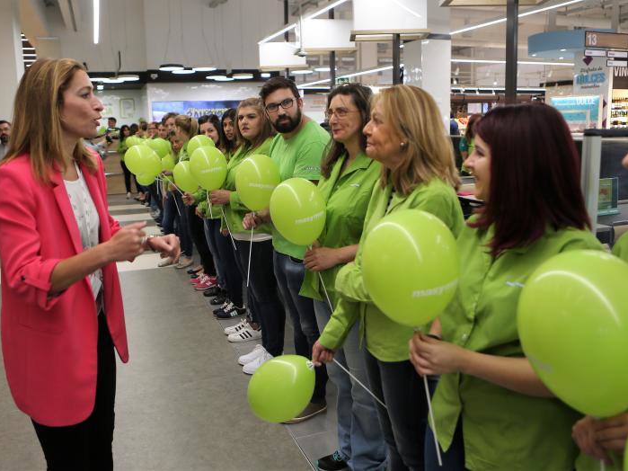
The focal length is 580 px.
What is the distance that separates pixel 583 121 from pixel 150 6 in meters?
11.2

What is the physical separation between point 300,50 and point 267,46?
1.85 m

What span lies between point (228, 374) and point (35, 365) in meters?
2.18

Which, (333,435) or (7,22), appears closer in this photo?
(333,435)

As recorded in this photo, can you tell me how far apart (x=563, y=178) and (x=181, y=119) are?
4870mm

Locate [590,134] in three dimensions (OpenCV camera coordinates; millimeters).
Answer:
(885, -323, 1823)

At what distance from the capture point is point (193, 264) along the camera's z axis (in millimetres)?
6760

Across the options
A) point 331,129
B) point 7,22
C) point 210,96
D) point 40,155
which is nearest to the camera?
point 40,155

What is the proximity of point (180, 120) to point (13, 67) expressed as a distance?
179 inches

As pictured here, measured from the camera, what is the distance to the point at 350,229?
2.36 meters

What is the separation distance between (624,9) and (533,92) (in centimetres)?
517

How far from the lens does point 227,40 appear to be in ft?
53.0

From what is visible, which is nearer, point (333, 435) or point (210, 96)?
point (333, 435)

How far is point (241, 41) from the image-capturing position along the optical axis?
53.1ft

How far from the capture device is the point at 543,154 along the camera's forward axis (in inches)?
49.9

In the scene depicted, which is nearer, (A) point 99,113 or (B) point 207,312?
(A) point 99,113

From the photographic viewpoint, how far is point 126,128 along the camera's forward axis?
509 inches

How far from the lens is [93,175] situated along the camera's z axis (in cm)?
187

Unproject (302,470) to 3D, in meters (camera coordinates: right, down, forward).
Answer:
(-0.05, 1.07, 2.62)

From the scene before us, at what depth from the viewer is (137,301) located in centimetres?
537

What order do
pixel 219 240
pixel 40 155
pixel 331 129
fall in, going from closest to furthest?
1. pixel 40 155
2. pixel 331 129
3. pixel 219 240

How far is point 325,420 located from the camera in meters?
3.06

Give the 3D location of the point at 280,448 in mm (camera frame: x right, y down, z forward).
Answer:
(-162, 1035, 2809)
